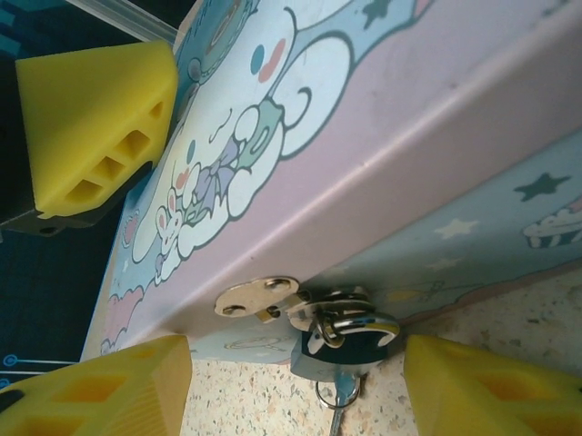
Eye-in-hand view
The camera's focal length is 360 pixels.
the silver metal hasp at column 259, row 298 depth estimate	74mm
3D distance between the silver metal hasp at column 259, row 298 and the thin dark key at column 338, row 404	75mm
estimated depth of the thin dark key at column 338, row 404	126mm
